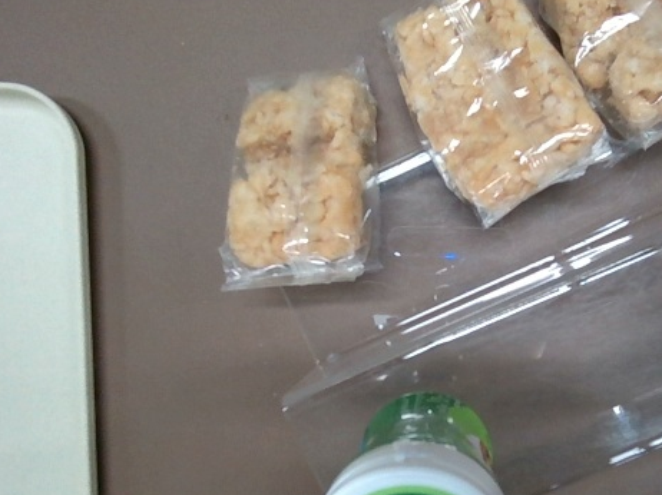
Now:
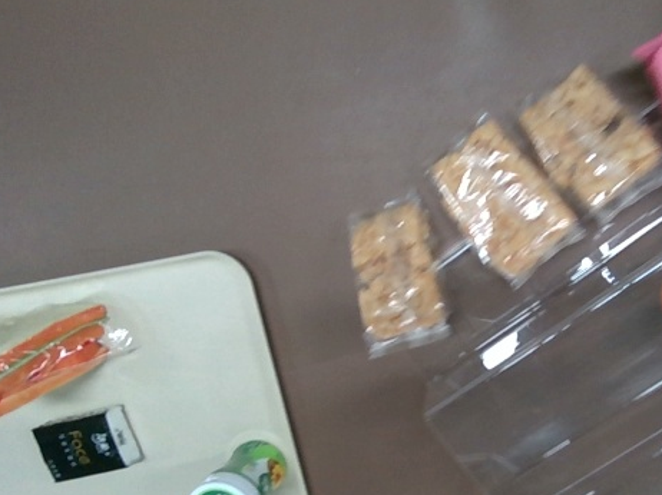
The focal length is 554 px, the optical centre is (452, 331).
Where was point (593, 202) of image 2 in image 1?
[638, 106]
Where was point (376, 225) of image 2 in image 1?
[288, 94]
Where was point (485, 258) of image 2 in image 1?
[446, 172]
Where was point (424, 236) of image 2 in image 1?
[358, 123]
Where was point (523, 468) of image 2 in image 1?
out of view
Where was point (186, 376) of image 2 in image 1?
out of view
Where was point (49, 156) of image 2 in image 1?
out of view
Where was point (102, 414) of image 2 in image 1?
out of view
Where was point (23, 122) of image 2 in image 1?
out of view
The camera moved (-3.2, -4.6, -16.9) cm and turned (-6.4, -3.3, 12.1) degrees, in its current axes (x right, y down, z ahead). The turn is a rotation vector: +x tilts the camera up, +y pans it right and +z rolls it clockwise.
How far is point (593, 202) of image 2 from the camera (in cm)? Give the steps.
Match in image 1: (638, 106)
Lens distortion: small
Corrected for the turn = (638, 106) rotated by (6.4, 3.3, -12.1) degrees = (623, -16)
Disparity in y = -16 − 202 = -218 px
Pixels from centre = -16 − 331 = -347 px
Depth = (focal length × move down − pixels from centre × move ahead) ÷ disparity = (554 × (-4.6) − (-347) × (-16.9)) ÷ (-218) = (-2548.4 − 5864.3) ÷ (-218) = -8412.7 ÷ (-218) = 38.6 cm
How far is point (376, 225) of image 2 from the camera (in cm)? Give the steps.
Match in image 1: (288, 94)
Lens distortion: small
Corrected for the turn = (288, 94) rotated by (6.4, 3.3, -12.1) degrees = (261, 61)
Disparity in y = 61 − 225 = -164 px
Pixels from centre = 61 − 331 = -270 px
Depth = (focal length × move down − pixels from centre × move ahead) ÷ disparity = (554 × (-4.6) − (-270) × (-16.9)) ÷ (-164) = (-2548.4 − 4563) ÷ (-164) = -7111.4 ÷ (-164) = 43.4 cm
